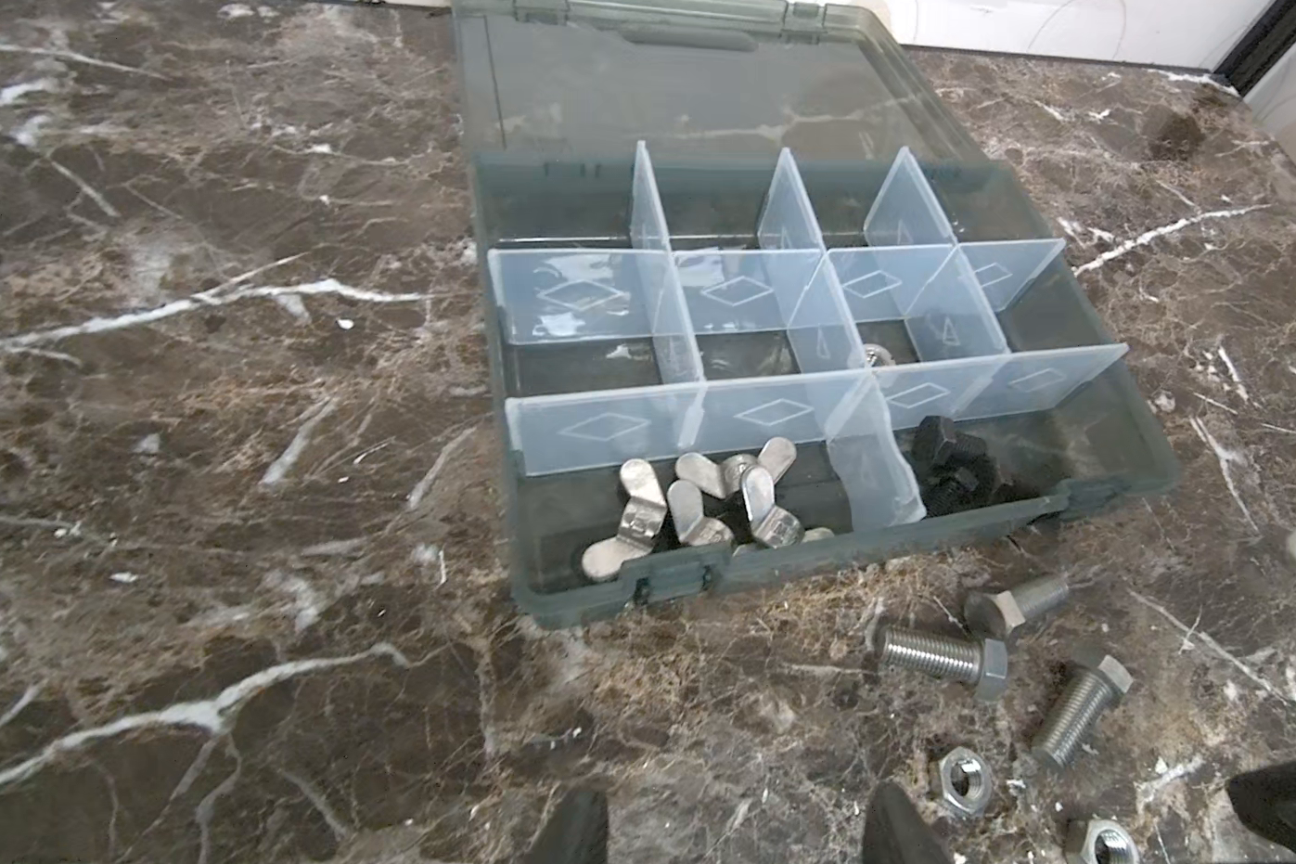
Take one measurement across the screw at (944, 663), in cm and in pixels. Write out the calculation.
Real size ≈ 5.1 cm
Endpoints: (879, 655), (1006, 672)
Size in the image = √((1006 − 879)² + (672 − 655)²) = 128 px
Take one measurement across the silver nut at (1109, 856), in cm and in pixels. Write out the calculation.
Real size ≈ 3.0 cm
Endpoints: (1065, 856), (1138, 856)
Size in the image = 1138 − 1065 = 73 px
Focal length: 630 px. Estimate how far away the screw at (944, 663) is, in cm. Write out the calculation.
Distance from the camera = focal length × real size / size in the image = 630 × 5.1 / 128 = 25.1 cm
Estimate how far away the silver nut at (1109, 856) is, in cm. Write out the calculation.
Distance from the camera = focal length × real size / size in the image = 630 × 3.0 / 73 = 25.9 cm
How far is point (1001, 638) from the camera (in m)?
0.268
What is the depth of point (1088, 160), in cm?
47.9
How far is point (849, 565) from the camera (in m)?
0.283
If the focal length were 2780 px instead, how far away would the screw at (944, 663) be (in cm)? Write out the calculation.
Distance from the camera = focal length × real size / size in the image = 2780 × 5.1 / 128 = 110.8 cm
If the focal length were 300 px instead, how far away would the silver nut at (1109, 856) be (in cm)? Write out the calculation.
Distance from the camera = focal length × real size / size in the image = 300 × 3.0 / 73 = 12.3 cm
